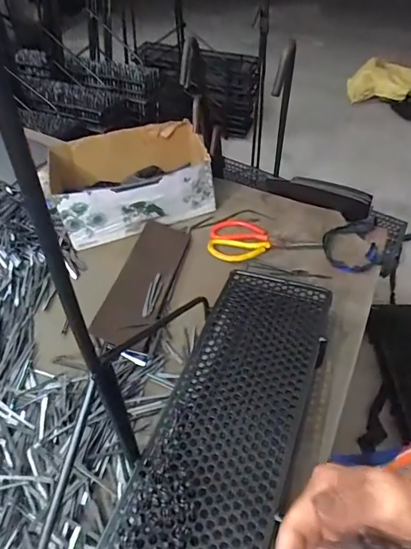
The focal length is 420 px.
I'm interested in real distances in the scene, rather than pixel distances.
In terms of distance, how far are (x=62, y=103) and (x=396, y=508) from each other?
1.395 meters

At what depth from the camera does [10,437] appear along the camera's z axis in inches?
20.34

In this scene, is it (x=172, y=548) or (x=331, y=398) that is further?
(x=331, y=398)

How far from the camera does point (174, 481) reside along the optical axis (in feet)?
1.359

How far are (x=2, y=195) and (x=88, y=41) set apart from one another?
1.128 meters

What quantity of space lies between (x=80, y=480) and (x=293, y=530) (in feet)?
0.956

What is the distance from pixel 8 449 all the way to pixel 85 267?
1.094ft

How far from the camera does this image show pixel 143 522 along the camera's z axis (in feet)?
1.270

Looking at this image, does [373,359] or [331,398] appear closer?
[331,398]

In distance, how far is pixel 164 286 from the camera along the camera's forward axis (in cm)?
68.8

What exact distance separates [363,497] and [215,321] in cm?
33.1

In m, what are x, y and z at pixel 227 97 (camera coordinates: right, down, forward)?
(0.116, -0.914, 2.189)

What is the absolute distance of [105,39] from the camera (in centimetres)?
171.4

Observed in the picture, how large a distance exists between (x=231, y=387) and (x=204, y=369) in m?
0.040

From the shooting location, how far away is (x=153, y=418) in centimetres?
54.3

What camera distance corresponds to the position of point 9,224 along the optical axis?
80.5cm

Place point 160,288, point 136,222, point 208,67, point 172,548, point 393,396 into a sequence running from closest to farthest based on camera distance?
point 172,548 → point 160,288 → point 136,222 → point 393,396 → point 208,67

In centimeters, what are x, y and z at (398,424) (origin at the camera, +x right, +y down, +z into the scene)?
(47.5, 36.9, 104.7)

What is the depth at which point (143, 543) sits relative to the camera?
37.6 cm

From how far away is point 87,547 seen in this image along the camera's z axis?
0.432 meters

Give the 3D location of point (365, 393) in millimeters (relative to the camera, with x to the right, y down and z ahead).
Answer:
(415, 307, 1098)

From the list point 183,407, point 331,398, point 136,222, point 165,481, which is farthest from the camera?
point 136,222

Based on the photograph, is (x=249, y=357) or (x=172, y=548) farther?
(x=249, y=357)
